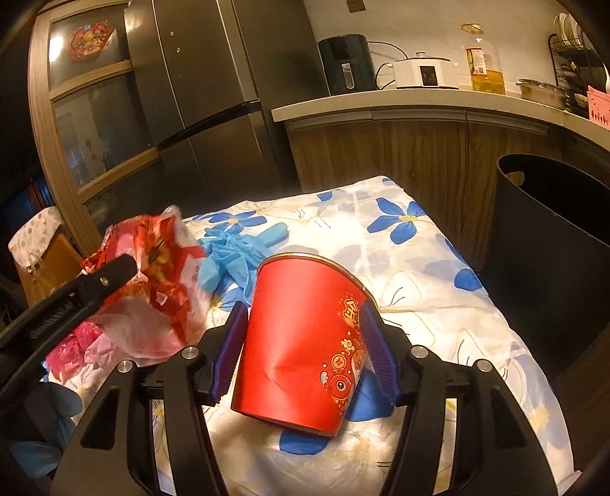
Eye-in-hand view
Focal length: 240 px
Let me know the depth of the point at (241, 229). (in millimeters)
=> 320 mm
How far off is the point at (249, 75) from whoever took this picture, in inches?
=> 24.2 in
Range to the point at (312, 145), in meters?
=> 0.776 m
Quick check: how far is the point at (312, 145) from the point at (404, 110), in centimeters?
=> 34.4 cm
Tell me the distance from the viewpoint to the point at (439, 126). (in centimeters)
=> 53.3 cm
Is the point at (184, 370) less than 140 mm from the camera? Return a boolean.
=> true
